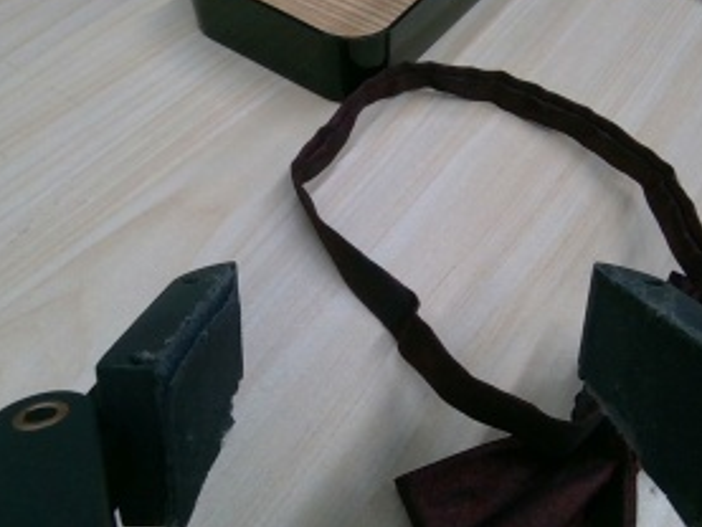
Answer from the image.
Q1. distance from camera to the surface at (287, 117), in inches? A rough figure will do. Spell it out.
A1. Eight inches.

Q2. How far is it from the surface at (287, 117) over to the surface at (586, 477), in inches? A rough figure will do. Spell it out.
A2. Six inches.

Q3. Not the pixel distance, the real one: how far is the surface at (46, 457) from the surface at (333, 320), in inches? A rough figure will do. Spell it out.
A3. Four inches.

